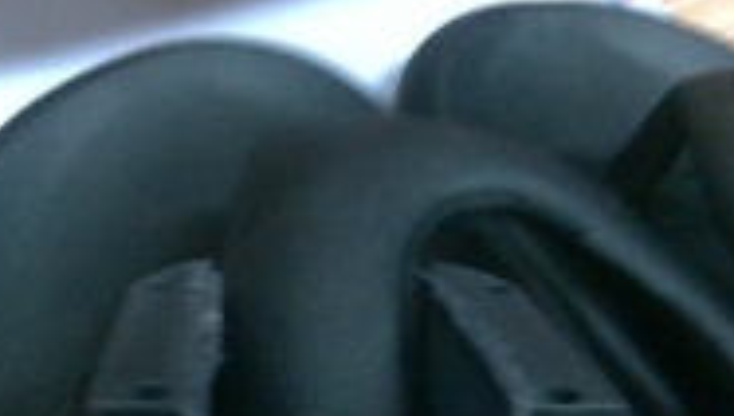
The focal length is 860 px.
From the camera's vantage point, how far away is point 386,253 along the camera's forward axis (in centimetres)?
9.8

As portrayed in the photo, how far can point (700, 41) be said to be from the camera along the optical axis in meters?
0.23

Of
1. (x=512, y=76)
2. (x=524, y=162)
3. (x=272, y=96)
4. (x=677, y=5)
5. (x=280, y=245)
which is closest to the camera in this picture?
(x=280, y=245)

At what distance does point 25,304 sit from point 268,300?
6.2 centimetres

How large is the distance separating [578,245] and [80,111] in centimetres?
10.1

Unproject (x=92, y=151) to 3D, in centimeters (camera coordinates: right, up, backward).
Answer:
(-5.4, 1.1, -16.3)

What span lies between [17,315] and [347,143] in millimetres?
62

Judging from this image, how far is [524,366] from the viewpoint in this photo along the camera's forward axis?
8.0 centimetres

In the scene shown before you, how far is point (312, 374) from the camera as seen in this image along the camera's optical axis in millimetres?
86

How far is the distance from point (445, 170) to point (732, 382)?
44 mm

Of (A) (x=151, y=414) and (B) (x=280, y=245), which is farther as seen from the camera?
(B) (x=280, y=245)

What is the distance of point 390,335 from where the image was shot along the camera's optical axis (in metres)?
0.09

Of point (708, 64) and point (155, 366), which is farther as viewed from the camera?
point (708, 64)

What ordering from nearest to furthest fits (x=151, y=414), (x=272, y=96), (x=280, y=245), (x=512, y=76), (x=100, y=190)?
(x=151, y=414) < (x=280, y=245) < (x=100, y=190) < (x=272, y=96) < (x=512, y=76)

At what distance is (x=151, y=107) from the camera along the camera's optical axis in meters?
0.17

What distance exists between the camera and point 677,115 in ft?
0.54

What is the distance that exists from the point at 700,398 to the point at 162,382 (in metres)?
0.07

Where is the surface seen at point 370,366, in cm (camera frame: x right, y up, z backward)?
(0.0, -1.6, -8.8)

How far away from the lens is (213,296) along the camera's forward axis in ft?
0.32

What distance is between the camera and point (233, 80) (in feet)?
0.59

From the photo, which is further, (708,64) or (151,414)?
(708,64)

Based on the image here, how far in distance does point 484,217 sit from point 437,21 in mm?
144

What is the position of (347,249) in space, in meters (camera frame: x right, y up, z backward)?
(-0.002, -0.005, -0.097)
